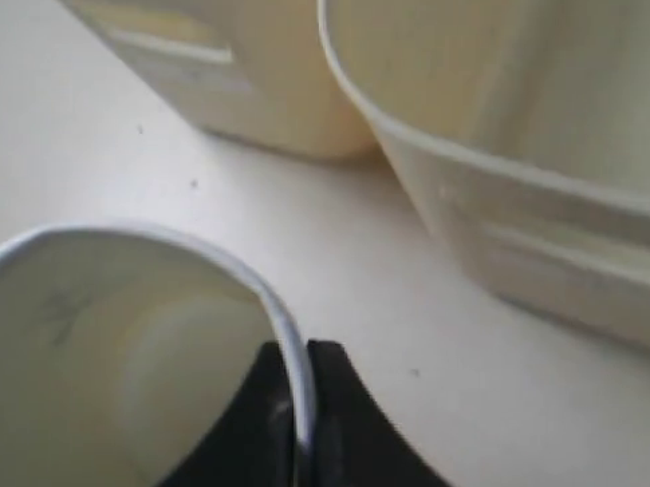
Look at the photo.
How far is the paper cup at (81,390) from the spot at pixel (209,435)? I need it in centimeters. A rough figure will do.
about 8 centimetres

The spot at pixel (283,390) is how far from the spot at pixel (619,175)? I need it in centimeters. A rough figure will do.
about 24 centimetres

i need the depth for the spot at pixel (209,435)
I need it in centimeters. A rough figure will do.
about 9 centimetres

Quick one: depth of the paper cup at (81,390)? I need it in centimeters. A rough figure will do.
about 16 centimetres

I'd like the distance from the camera to the spot at pixel (619,175). I need it in centimeters. A rough figure will do.
about 29 centimetres

Does the spot at pixel (358,122) lie farther from the camera than the spot at pixel (591,278)?
yes

What distance separates the spot at pixel (429,412) from the spot at pixel (591,278)? I need it in centimeters. A rough figure will do.
about 10 centimetres

